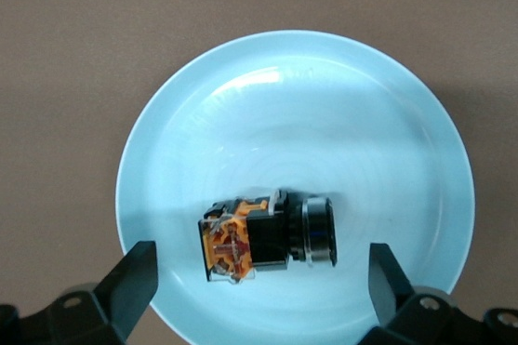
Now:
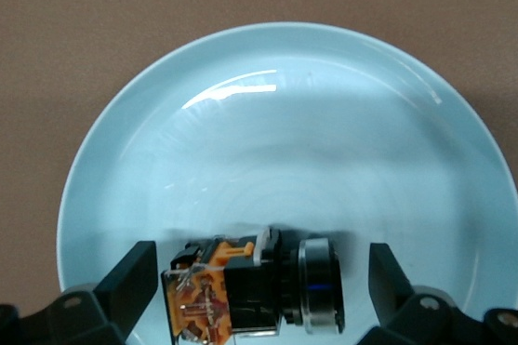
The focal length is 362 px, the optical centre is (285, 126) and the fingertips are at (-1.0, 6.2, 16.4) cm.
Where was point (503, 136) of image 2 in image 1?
[463, 119]
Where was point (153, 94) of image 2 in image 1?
[188, 85]
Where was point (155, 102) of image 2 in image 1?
[189, 92]
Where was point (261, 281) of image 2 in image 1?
[273, 228]
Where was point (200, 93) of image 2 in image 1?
[224, 84]
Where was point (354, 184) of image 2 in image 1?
[346, 157]
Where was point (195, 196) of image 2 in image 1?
[220, 165]
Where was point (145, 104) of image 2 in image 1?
[182, 93]
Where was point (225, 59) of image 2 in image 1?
[244, 57]
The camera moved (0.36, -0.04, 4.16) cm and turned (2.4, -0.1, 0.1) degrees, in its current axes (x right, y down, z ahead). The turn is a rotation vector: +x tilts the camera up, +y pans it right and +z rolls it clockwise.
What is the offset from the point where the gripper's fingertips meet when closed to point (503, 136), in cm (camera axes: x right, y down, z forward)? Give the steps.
Same point in image 1: (463, 119)
Lens distortion: small
Without the rotation = (463, 119) rotated by (-2.4, 0.1, -0.1) degrees = (464, 134)
Parallax in x = 464 - 503 = -39 px
Pixels from centre = 464 - 285 = 179 px
Depth = (focal length * move right - pixels from centre * move ahead) / parallax = (362 * 0.36 - 179 * 4.16) / (-39) = (130.32 - 744.64) / (-39) = -614.32 / (-39) = 15.8 cm
Right of the camera = (x - centre x) * depth / focal length = (503 - 285) * 15.8 / 362 = 9.5 cm
Down from the camera = (y - centre y) * depth / focal length = (136 - 126) * 15.8 / 362 = 0.4 cm
Offset = (right, down, depth) - fingertips = (9.5, 0.4, 15.8) - (-1.0, 6.2, 16.4) = (10.5, -5.8, -0.6) cm
Would closing now pinch that exact spot? no
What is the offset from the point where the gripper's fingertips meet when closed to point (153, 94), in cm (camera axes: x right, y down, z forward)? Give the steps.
Same point in image 1: (188, 85)
Lens distortion: small
Without the rotation = (188, 85) rotated by (-2.4, 0.1, -0.1) degrees = (189, 100)
Parallax in x = 189 - 153 = 36 px
Pixels from centre = 189 - 285 = -96 px
Depth = (focal length * move right - pixels from centre * move ahead) / parallax = (362 * 0.36 - (-96) * 4.16) / 36 = (130.32 - (-399.36)) / 36 = 529.68 / 36 = 14.7 cm
Right of the camera = (x - centre x) * depth / focal length = (153 - 285) * 14.7 / 362 = -5.4 cm
Down from the camera = (y - centre y) * depth / focal length = (94 - 126) * 14.7 / 362 = -1.3 cm
Offset = (right, down, depth) - fingertips = (-5.4, -1.3, 14.7) - (-1.0, 6.2, 16.4) = (-4.4, -7.5, -1.7) cm
Would closing now pinch that exact spot? no
